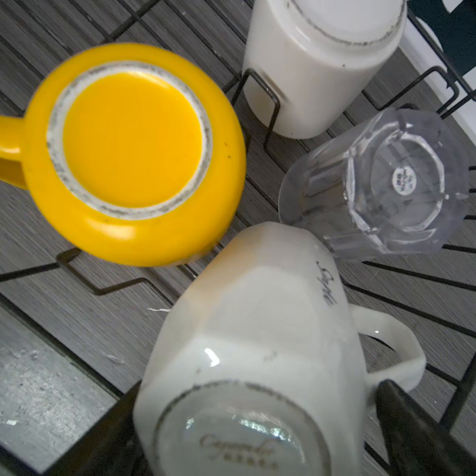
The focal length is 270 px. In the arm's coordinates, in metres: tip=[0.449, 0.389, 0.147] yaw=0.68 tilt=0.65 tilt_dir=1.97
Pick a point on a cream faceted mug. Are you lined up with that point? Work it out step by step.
Cream faceted mug: pixel (253, 329)
Spot straight below the gripper: (270, 392)
Offset right in the picture ~ -0.012 m
Offset up in the picture ~ 0.025 m
Picture right, in the arm's axes = (cos(yaw), sin(yaw)) = (cos(0.68), sin(0.68)) = (0.778, 0.629)
Picture up, in the arm's axes = (-sin(yaw), cos(yaw)) = (-0.629, 0.778)
Move = offset right * picture right + offset up * picture up = -0.012 * (0.778, 0.629) + 0.025 * (-0.629, 0.778) = (-0.025, 0.012) m
Goal = tip + move = (0.449, 0.389) + (-0.025, 0.012) = (0.424, 0.401) m
Length of the move = sqrt((-0.025)**2 + 0.012**2) = 0.028 m
Lined up (within 0.02 m)? 0.028 >= 0.02, so no
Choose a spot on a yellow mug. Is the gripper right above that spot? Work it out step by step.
Yellow mug: pixel (133, 140)
Spot straight below the gripper: (270, 392)
Offset right in the picture ~ -0.049 m
Offset up in the picture ~ 0.078 m
Picture right, in the arm's axes = (cos(yaw), sin(yaw)) = (cos(0.68), sin(0.68)) = (0.778, 0.629)
Picture up, in the arm's axes = (-sin(yaw), cos(yaw)) = (-0.629, 0.778)
Move = offset right * picture right + offset up * picture up = -0.049 * (0.778, 0.629) + 0.078 * (-0.629, 0.778) = (-0.087, 0.030) m
Goal = tip + move = (0.449, 0.389) + (-0.087, 0.030) = (0.362, 0.419) m
Length of the move = sqrt((-0.087)**2 + 0.030**2) = 0.092 m
Lined up (within 0.02 m)? 0.092 >= 0.02, so no
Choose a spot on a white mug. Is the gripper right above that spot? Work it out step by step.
White mug: pixel (314, 61)
Spot straight below the gripper: (270, 392)
Offset right in the picture ~ 0.022 m
Offset up in the picture ~ 0.137 m
Picture right, in the arm's axes = (cos(yaw), sin(yaw)) = (cos(0.68), sin(0.68)) = (0.778, 0.629)
Picture up, in the arm's axes = (-sin(yaw), cos(yaw)) = (-0.629, 0.778)
Move = offset right * picture right + offset up * picture up = 0.022 * (0.778, 0.629) + 0.137 * (-0.629, 0.778) = (-0.069, 0.120) m
Goal = tip + move = (0.449, 0.389) + (-0.069, 0.120) = (0.380, 0.509) m
Length of the move = sqrt((-0.069)**2 + 0.120**2) = 0.138 m
Lined up (within 0.02 m)? 0.138 >= 0.02, so no
